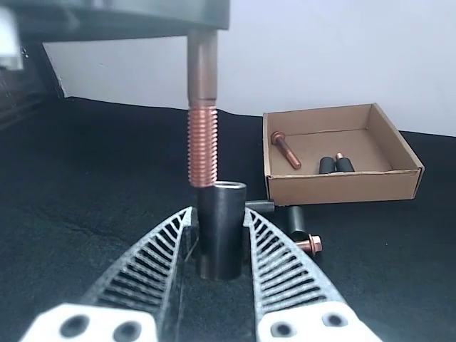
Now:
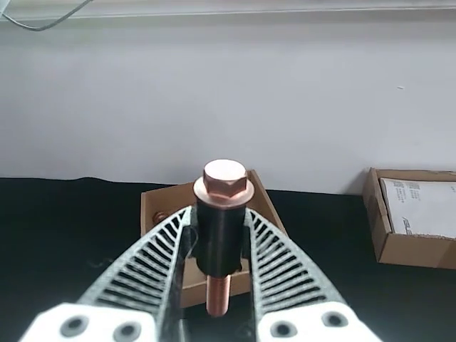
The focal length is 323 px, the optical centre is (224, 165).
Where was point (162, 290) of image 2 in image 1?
on the gripper
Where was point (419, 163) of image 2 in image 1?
out of view
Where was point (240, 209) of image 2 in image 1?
on the gripper
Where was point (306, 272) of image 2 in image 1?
on the gripper
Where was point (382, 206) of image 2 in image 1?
out of view
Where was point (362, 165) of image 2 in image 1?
out of view
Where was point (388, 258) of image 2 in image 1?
out of view
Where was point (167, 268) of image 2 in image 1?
on the gripper
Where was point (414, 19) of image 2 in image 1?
out of view
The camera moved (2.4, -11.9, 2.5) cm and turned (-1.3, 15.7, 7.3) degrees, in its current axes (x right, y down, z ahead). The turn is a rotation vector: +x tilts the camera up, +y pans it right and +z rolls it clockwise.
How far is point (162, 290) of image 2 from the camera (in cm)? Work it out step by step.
In image 1: it moves with the camera, so can't triangulate
Estimated depth: about 9.1 cm
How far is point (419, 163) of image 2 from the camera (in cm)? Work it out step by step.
In image 1: out of view, so can't triangulate
Estimated depth: about 41.7 cm
